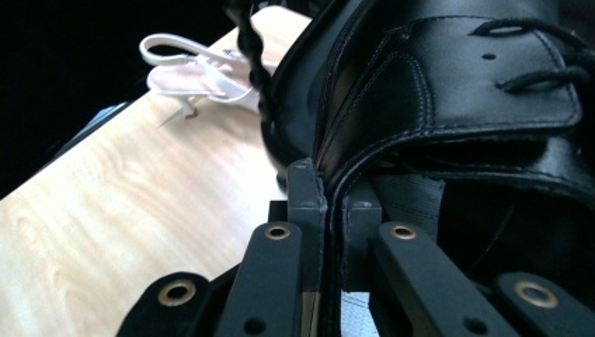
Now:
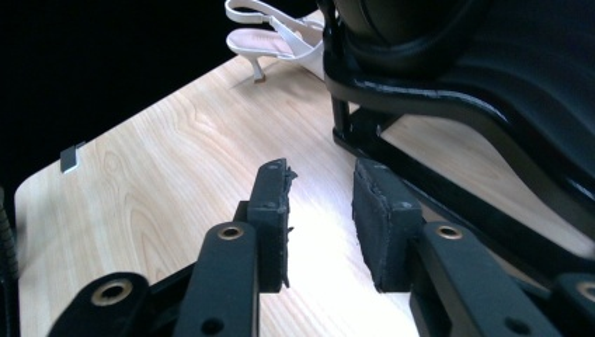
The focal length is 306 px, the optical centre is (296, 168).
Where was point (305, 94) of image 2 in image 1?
[242, 132]
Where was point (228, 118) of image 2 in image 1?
[162, 165]
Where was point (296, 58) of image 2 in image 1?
[230, 101]
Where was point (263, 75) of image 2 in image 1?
[193, 109]
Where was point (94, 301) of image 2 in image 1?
on the gripper
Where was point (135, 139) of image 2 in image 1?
[55, 199]
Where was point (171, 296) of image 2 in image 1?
on the gripper
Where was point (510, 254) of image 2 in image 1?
hidden
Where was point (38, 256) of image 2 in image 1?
out of view
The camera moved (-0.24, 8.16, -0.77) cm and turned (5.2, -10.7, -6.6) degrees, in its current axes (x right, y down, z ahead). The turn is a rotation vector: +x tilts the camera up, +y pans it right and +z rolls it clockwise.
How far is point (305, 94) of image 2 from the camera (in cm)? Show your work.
In image 1: (242, 132)
Lens distortion: small
Corrected for the turn = (242, 132) rotated by (-5.2, 10.7, 6.6) degrees = (303, 158)
Shift in y = 158 - 94 = 64 px
Pixels from centre = 158 - 168 = -10 px
Depth = (focal length · move down - pixels from centre · move ahead) / shift = (306 · 8.16 - (-10) · (-0.77)) / 64 = (2496.96 - 7.7) / 64 = 2489.26 / 64 = 38.9 cm
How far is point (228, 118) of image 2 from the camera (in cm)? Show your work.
In image 1: (162, 165)
Lens distortion: small
Corrected for the turn = (162, 165) rotated by (-5.2, 10.7, 6.6) degrees = (225, 181)
Shift in y = 181 - 118 = 63 px
Pixels from centre = 181 - 168 = 13 px
Depth = (focal length · move down - pixels from centre · move ahead) / shift = (306 · 8.16 - 13 · (-0.77)) / 63 = (2496.96 - (-10.01)) / 63 = 2506.97 / 63 = 39.8 cm
